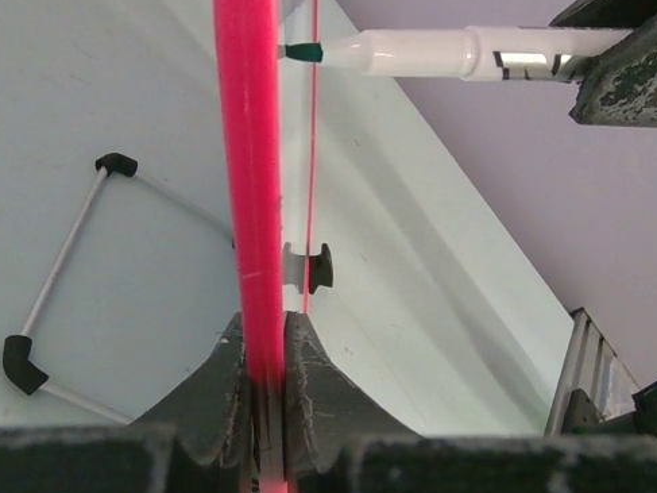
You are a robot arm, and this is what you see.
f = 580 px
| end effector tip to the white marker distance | 3 inches |
